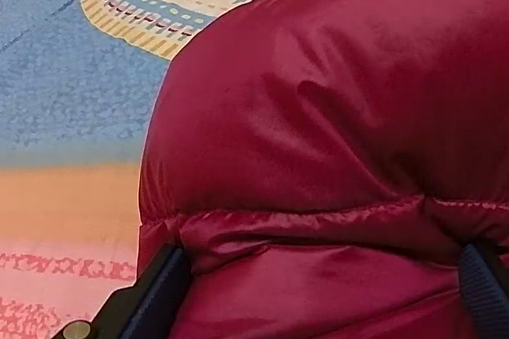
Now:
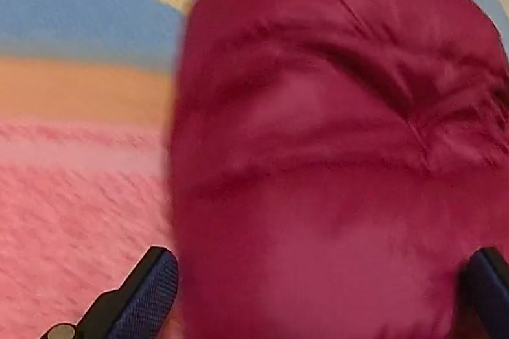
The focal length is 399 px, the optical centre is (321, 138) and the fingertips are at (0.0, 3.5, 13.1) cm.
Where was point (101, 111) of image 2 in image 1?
[90, 226]
